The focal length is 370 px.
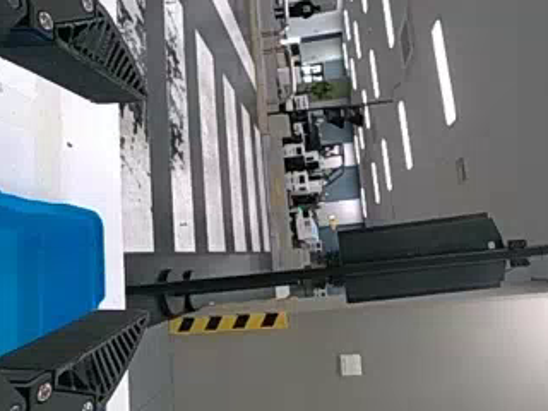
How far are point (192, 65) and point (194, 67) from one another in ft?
0.118

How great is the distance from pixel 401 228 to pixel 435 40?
3.727 meters

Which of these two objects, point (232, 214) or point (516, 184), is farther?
point (232, 214)

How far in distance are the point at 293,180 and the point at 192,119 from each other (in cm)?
606.4

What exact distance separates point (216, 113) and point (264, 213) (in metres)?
2.652

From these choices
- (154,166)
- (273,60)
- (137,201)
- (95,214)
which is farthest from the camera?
(273,60)

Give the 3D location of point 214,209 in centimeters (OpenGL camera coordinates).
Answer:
(-59.9, -4.3, -379.7)

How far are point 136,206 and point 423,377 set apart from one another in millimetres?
2013

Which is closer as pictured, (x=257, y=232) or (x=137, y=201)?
(x=137, y=201)

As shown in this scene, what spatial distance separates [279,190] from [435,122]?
3.729 m

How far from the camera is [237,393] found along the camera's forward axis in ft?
7.789

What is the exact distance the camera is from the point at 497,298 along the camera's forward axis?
7.152 feet

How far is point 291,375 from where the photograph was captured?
233.3 cm

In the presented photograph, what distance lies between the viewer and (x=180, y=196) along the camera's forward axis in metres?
2.953

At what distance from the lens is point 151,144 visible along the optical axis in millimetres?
2548

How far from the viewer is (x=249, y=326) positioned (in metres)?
2.416

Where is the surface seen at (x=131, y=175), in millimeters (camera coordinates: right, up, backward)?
(-852, 179, -2234)

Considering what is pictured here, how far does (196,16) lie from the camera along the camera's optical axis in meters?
3.822

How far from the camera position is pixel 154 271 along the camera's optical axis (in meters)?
2.399

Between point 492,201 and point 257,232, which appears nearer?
point 492,201

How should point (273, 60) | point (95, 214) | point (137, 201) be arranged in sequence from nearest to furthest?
point (95, 214) → point (137, 201) → point (273, 60)

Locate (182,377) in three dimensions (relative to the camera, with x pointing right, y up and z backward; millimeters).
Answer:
(-600, -1128, -2443)

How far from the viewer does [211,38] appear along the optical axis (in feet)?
14.224
